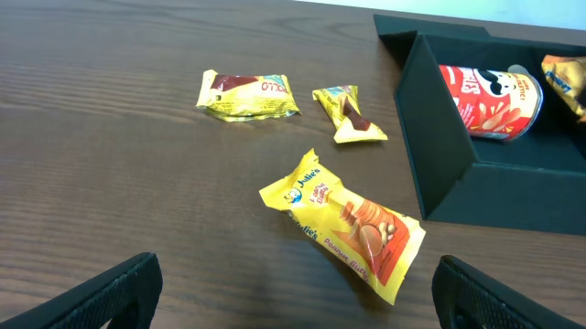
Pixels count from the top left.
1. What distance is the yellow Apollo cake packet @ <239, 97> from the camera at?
11.8 inches
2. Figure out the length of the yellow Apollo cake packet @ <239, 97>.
3.8 inches
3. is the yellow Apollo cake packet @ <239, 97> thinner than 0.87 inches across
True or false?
false
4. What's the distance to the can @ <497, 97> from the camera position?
10.7 inches
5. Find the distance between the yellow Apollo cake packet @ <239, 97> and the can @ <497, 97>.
9.6 inches
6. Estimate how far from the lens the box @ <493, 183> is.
8.1 inches
